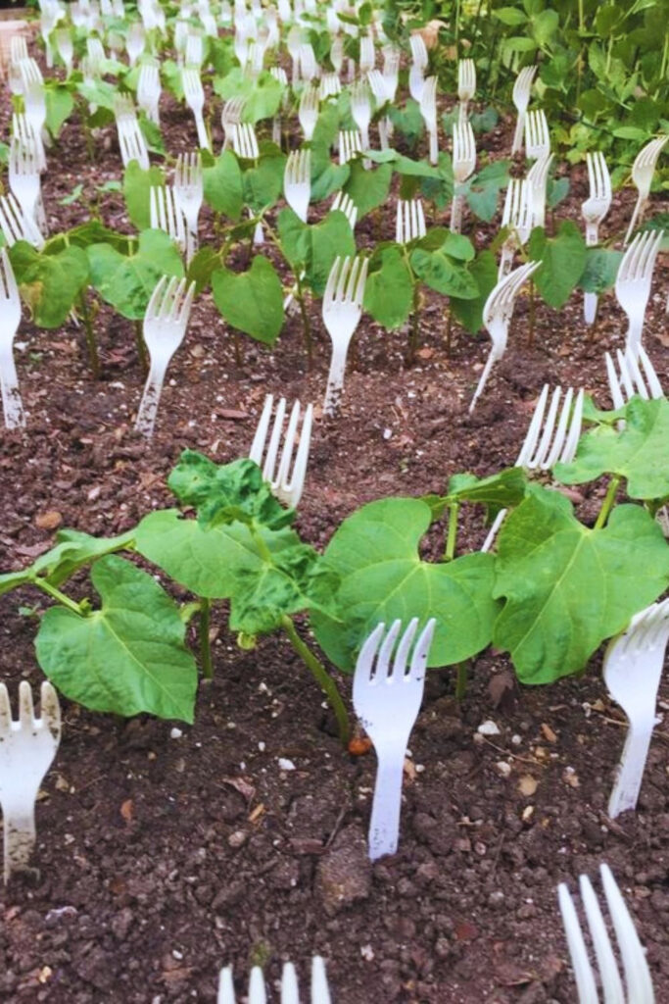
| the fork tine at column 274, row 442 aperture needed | 0.3cm |
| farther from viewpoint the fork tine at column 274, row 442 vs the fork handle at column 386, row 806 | the fork tine |
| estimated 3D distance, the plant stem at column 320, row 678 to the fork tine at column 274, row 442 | 12.3cm |
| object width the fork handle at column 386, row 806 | 1.0cm |
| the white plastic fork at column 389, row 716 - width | 2.1cm |
